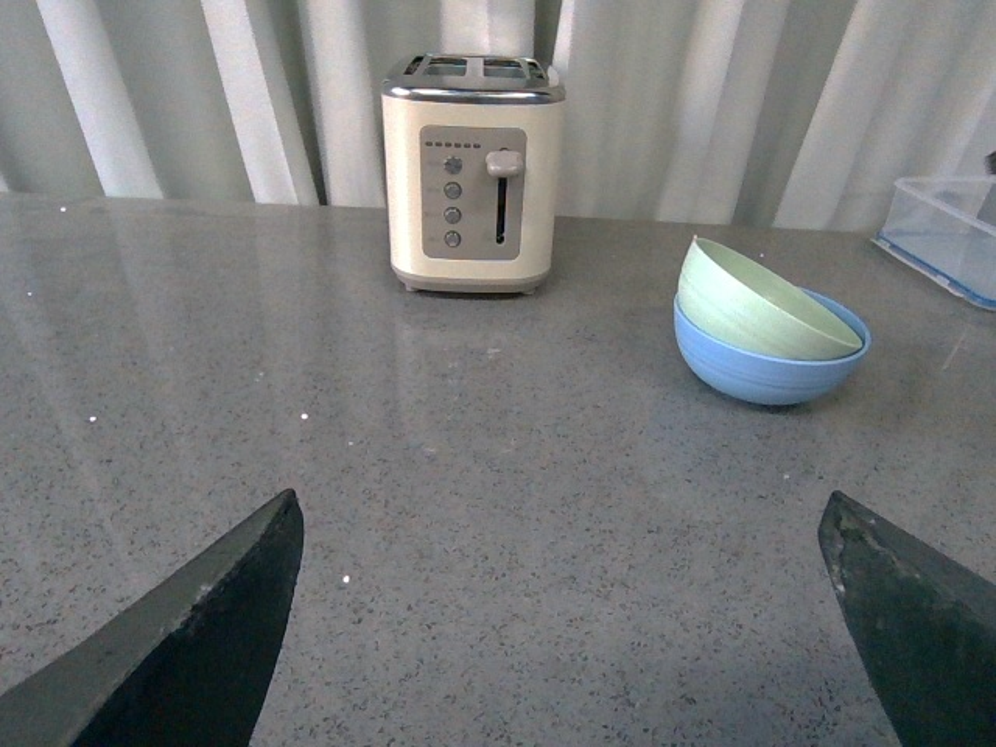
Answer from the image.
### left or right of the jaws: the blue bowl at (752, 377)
Hmm, right.

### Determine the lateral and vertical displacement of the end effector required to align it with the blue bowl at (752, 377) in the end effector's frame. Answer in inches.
The gripper should go 6 inches to the right and 5 inches down.

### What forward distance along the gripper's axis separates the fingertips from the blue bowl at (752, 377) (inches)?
11 inches or so.

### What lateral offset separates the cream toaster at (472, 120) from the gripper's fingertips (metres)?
Roughly 0.03 metres to the left.

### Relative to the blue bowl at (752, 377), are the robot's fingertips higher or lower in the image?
The robot's fingertips are lower in the image.

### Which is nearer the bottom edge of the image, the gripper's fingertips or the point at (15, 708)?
The point at (15, 708) is nearer the bottom of the image than the gripper's fingertips.

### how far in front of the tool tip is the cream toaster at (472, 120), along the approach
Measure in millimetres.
Approximately 444 millimetres.

